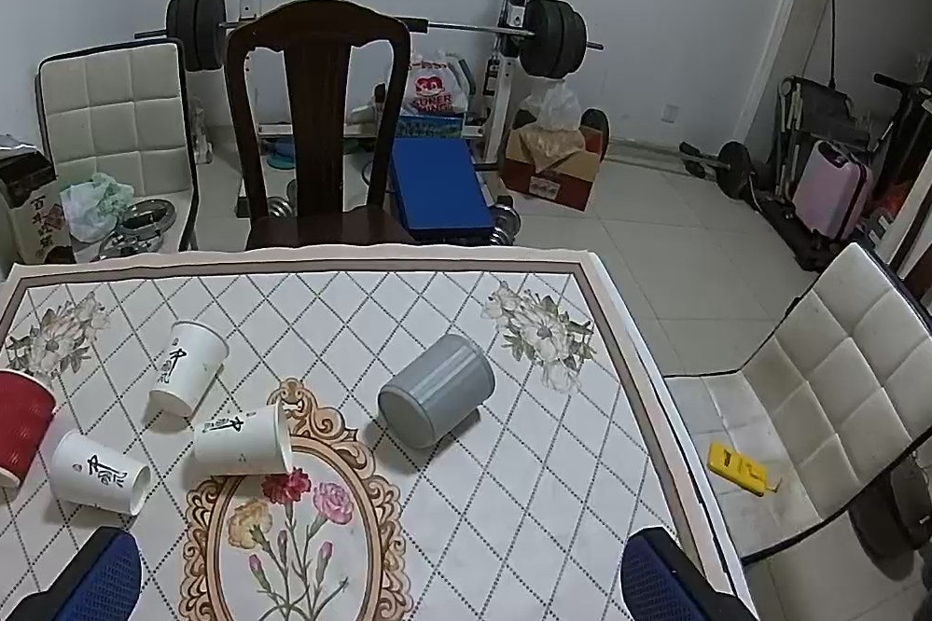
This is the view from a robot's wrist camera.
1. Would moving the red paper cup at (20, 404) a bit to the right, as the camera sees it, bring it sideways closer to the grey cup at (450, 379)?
Yes
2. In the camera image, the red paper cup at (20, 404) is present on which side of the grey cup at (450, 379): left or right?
Left
